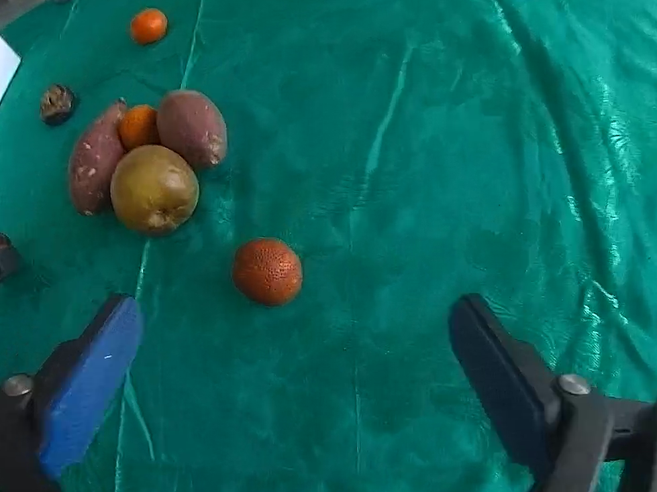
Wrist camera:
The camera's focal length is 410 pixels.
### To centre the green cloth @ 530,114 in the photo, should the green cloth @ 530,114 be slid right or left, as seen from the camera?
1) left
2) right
1)

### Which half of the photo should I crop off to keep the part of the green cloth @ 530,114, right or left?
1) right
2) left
2)

